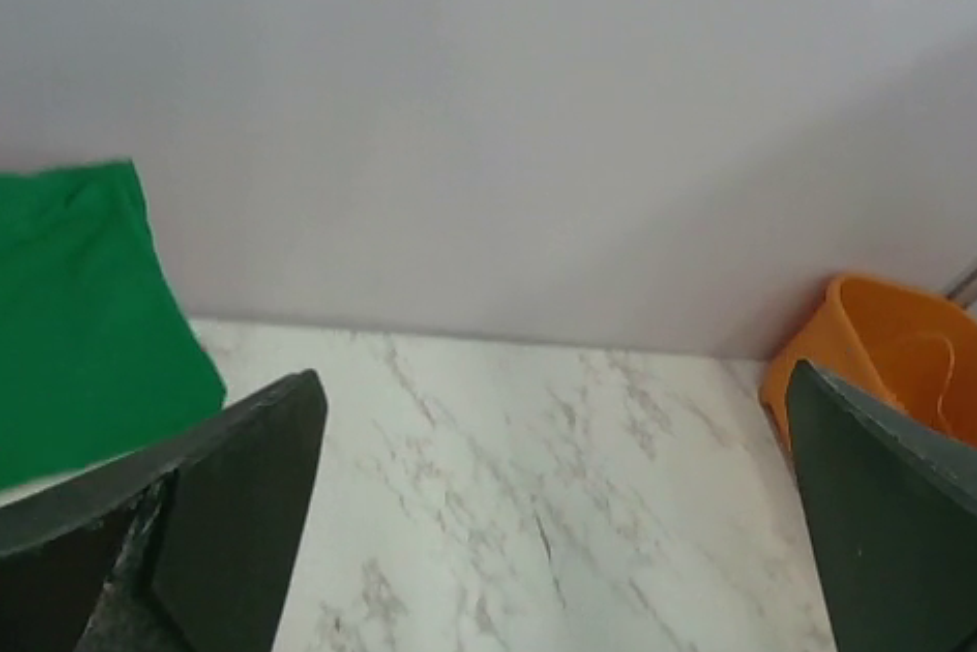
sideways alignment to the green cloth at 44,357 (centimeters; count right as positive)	-26
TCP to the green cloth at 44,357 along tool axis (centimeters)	15
